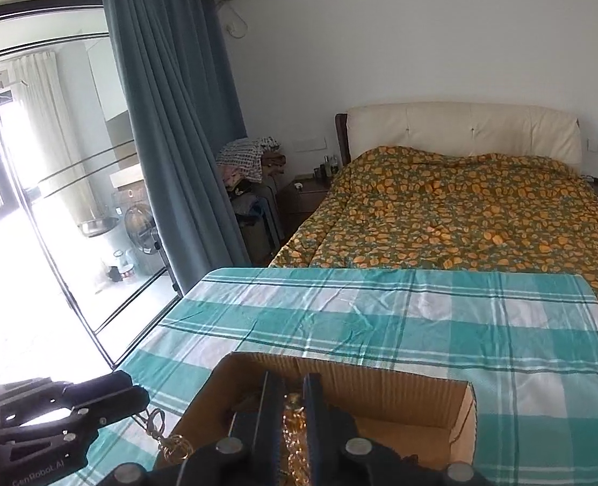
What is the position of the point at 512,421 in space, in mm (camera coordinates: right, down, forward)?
(264, 204, 296)

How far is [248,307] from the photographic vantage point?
2.111 feet

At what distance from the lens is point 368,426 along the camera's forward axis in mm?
347

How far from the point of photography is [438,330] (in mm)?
474

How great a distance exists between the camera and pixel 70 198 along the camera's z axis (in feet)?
8.42

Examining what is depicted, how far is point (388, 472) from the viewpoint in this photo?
0.202ft

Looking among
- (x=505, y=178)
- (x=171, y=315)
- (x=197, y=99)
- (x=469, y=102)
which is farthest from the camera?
(x=197, y=99)

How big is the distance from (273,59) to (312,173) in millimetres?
987

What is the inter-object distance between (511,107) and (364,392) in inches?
86.88

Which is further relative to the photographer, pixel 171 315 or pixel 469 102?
pixel 469 102

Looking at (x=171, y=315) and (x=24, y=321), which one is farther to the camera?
(x=24, y=321)

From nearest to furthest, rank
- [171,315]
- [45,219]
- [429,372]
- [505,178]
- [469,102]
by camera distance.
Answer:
[429,372] < [171,315] < [505,178] < [469,102] < [45,219]

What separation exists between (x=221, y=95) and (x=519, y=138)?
85.87 inches

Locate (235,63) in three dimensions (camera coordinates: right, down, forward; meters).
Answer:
(-0.500, -1.502, 2.402)

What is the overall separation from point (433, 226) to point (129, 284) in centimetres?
254.2

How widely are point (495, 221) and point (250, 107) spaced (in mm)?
2026

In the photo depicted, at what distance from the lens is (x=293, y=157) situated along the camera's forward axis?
262.4 centimetres

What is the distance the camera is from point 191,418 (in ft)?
1.06

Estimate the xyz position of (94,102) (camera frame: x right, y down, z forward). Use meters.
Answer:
(-1.805, -1.356, 2.387)

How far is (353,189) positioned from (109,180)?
217.8 cm

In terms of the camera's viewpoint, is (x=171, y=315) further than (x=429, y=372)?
Yes

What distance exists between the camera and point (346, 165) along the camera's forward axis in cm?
223.3

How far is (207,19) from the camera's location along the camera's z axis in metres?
2.11
